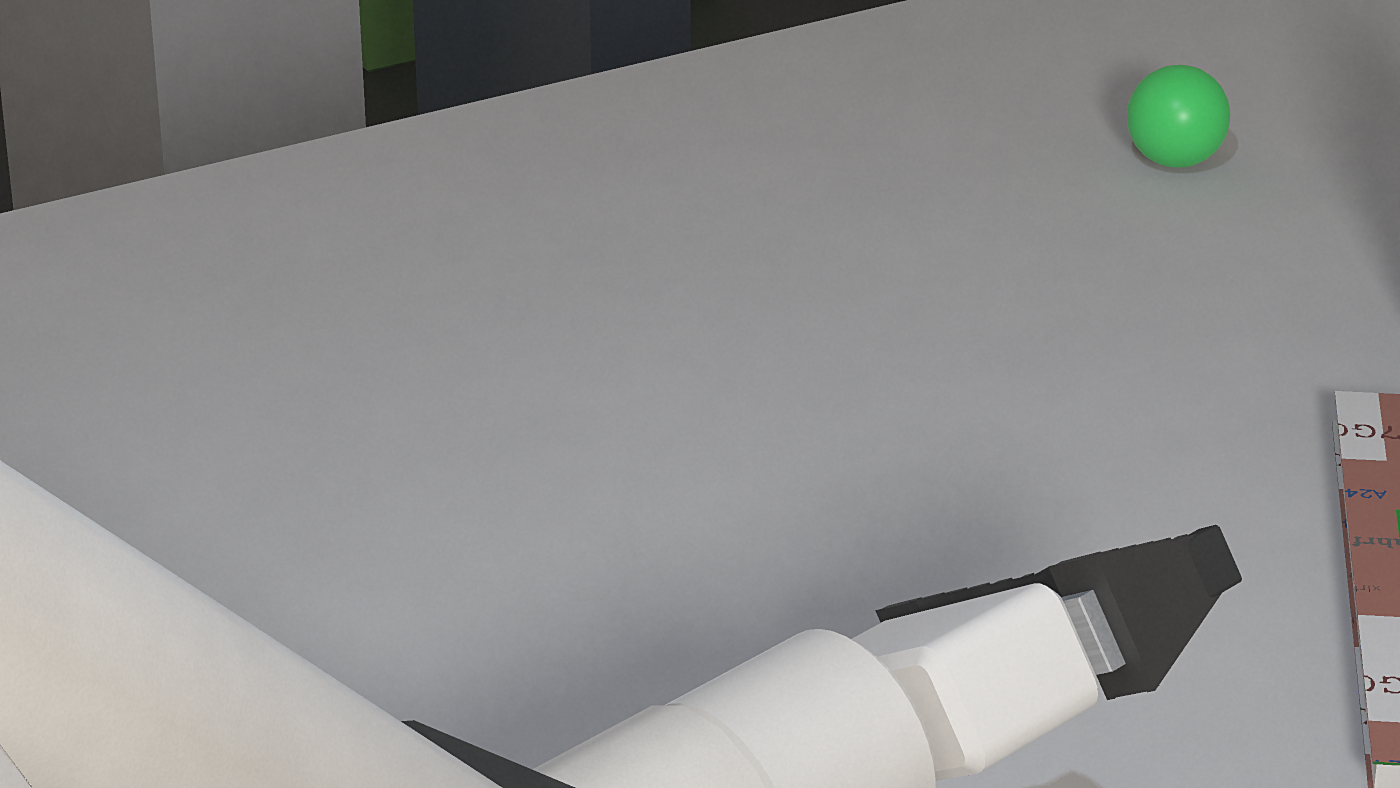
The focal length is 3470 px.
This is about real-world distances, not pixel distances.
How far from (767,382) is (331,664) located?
24.0cm

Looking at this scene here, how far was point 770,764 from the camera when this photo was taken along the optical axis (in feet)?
2.84

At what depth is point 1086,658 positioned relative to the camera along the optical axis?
2.982 ft

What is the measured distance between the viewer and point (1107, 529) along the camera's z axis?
118.7cm

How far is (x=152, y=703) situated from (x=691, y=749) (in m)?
0.27

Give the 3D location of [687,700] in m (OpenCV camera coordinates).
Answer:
(-0.003, 0.078, 0.884)

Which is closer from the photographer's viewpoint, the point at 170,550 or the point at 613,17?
the point at 170,550

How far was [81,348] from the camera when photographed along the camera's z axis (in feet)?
4.30

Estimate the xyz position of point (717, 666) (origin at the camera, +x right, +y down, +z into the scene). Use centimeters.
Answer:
(0.6, 8.7, 111.1)

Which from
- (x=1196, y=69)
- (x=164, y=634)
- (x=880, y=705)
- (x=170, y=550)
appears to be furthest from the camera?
(x=1196, y=69)

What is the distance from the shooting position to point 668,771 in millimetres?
855

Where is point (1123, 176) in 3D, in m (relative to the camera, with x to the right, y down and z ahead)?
(0.176, -0.091, 1.444)

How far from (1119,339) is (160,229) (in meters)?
0.39

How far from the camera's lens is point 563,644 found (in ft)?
3.69

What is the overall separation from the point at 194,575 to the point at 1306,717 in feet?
1.21

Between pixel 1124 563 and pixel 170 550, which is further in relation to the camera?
pixel 170 550

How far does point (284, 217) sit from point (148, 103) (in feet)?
4.45

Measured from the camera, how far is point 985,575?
3.807 ft

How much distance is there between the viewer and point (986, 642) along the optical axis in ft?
2.93

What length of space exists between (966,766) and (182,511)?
1.321ft

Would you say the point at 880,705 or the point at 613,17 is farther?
the point at 613,17

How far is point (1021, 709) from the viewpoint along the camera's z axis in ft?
2.93

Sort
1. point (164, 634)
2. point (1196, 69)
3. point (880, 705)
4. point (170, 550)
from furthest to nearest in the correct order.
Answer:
point (1196, 69) > point (170, 550) > point (880, 705) > point (164, 634)
